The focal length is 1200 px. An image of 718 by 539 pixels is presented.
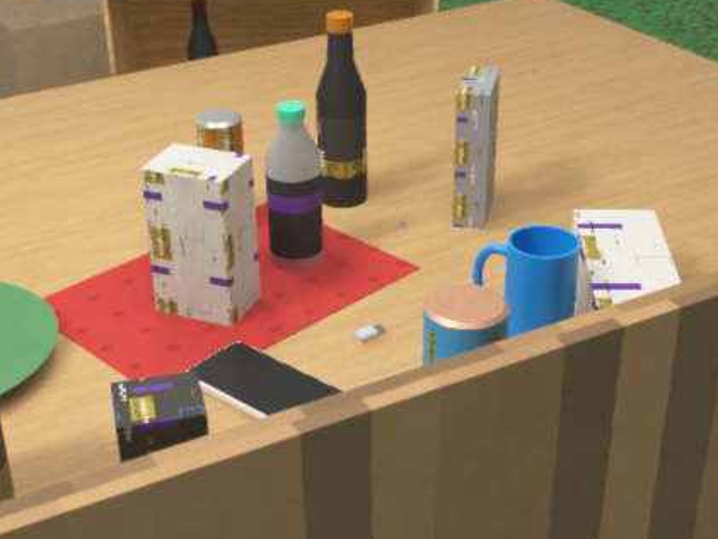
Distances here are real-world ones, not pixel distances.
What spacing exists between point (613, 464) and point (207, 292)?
622 mm

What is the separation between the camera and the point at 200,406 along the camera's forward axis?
892 millimetres

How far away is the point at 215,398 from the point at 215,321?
13.1cm

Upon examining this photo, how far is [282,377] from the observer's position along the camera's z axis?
112.5 cm

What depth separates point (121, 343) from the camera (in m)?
1.196

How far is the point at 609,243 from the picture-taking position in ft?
4.011

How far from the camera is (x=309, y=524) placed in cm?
57.5

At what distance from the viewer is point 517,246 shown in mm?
1165

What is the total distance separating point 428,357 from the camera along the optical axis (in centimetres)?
105.3

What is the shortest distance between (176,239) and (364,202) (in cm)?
34.1

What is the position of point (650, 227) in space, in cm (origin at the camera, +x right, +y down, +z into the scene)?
(29.9, -4.3, 125.1)

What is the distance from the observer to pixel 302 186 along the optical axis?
127.4cm

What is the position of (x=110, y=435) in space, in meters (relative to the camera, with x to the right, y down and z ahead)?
(-0.224, 0.150, 1.064)

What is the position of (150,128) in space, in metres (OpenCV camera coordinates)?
(-0.297, -0.201, 1.697)

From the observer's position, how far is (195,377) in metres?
0.926
